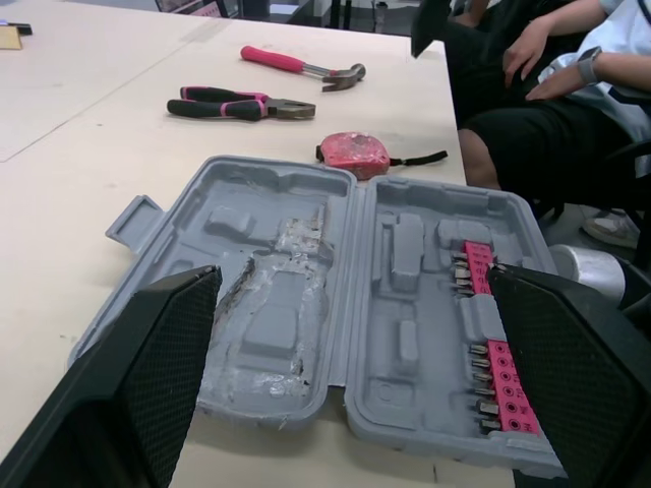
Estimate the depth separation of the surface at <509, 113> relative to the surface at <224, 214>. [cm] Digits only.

57.7

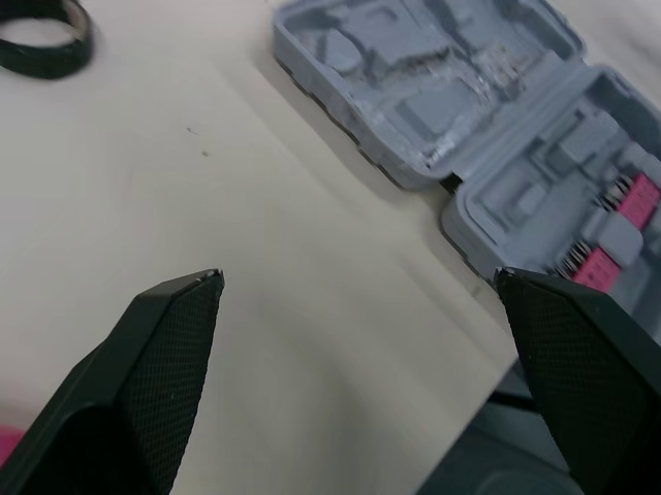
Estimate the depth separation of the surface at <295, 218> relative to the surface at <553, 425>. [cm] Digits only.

9.7

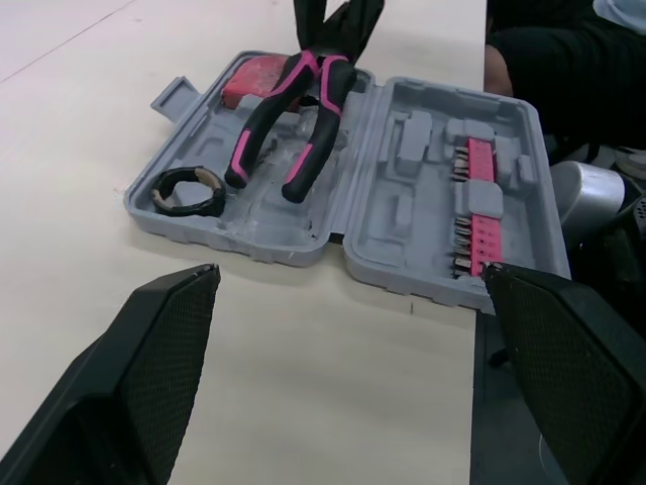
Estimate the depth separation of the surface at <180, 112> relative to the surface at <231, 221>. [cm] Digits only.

4.1

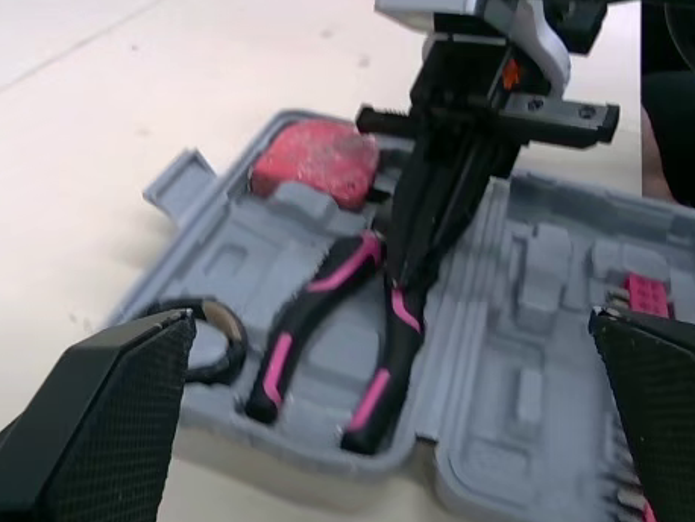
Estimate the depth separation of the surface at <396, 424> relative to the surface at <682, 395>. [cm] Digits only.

12.7

